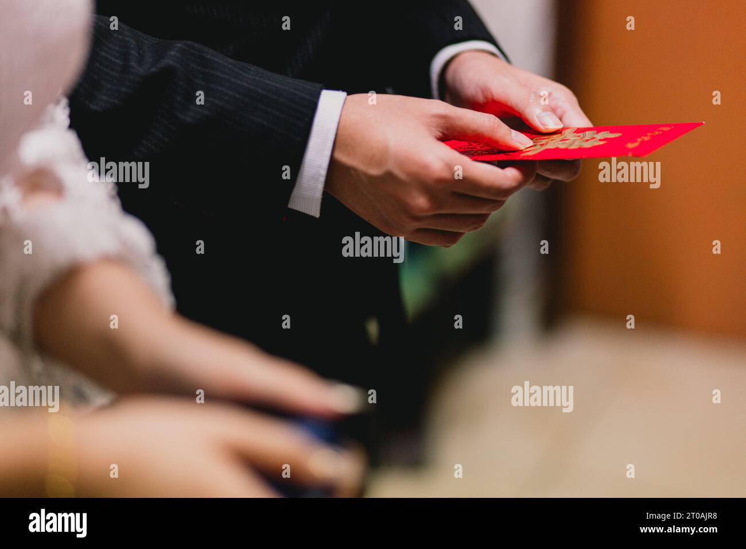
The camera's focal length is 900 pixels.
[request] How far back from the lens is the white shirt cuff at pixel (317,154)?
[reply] approx. 46.7cm
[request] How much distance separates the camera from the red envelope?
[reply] approx. 46.9cm
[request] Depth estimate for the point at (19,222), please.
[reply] approx. 45.8cm
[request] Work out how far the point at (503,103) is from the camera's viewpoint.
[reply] approx. 53.7cm
